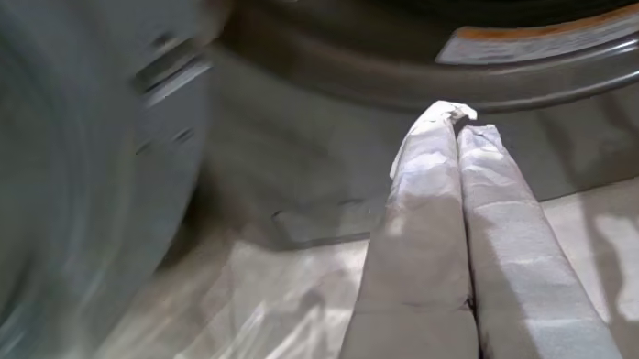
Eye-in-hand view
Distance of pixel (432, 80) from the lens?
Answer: Roughly 47.5 cm
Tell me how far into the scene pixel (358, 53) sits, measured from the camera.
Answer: Roughly 45.7 cm
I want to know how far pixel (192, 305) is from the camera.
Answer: Roughly 75.2 cm
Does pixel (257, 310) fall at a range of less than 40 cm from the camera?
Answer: No
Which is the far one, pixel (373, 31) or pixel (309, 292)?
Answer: Pixel (309, 292)
